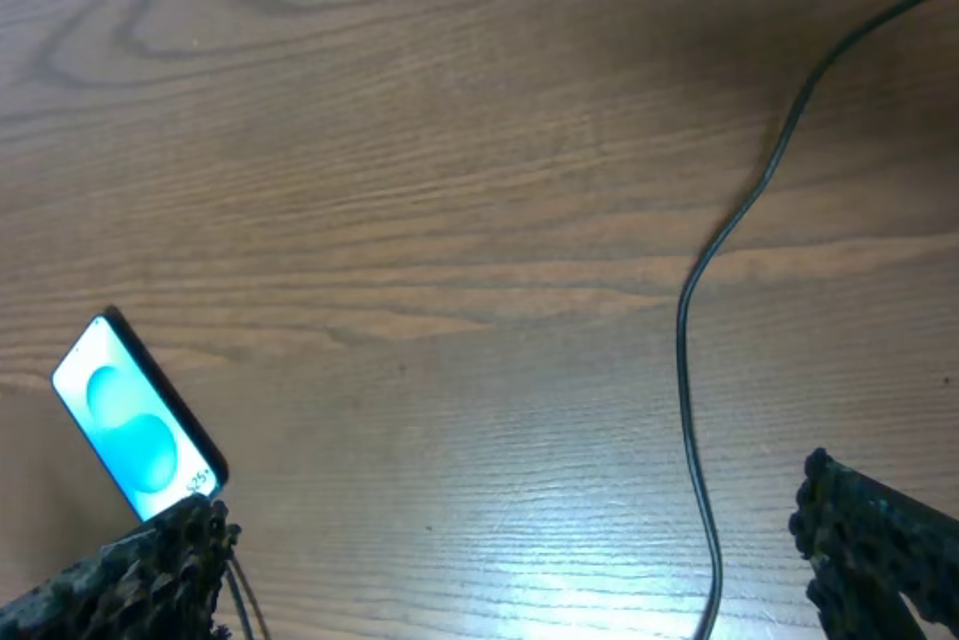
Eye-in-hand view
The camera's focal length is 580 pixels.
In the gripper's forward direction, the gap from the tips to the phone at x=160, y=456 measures 23.8 centimetres.
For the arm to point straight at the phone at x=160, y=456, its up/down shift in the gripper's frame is 17.3 centimetres down.
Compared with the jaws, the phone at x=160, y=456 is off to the left.
